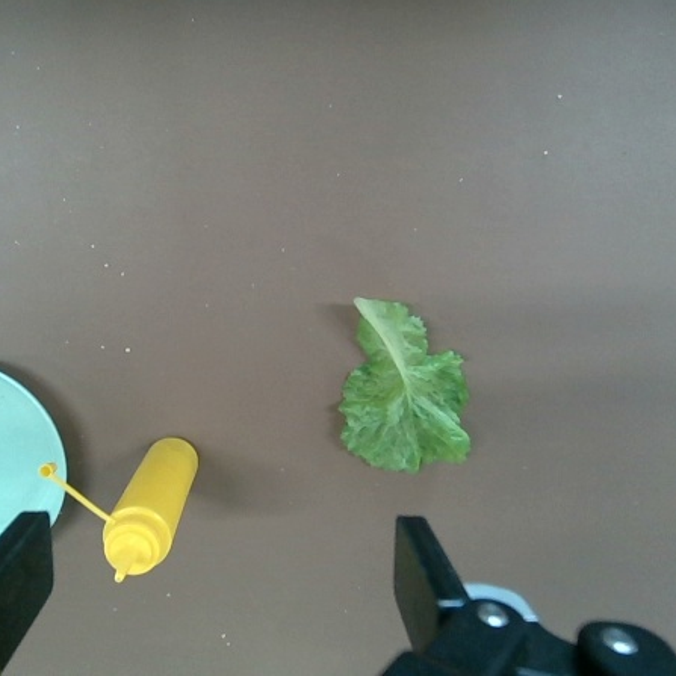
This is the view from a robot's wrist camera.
Question: If the photo were rotated 180 degrees, which side of the leaf would the yellow squeeze bottle near x=144, y=520 be on, right or left?
Answer: right

Question: If the gripper's shell got scuffed by the leaf, which side, right or left in the camera's view, would the scuff most likely be on?
Answer: right

Question: Does a band rising from the image's bottom edge touch the leaf before it touches the yellow squeeze bottle near x=144, y=520?
Answer: no

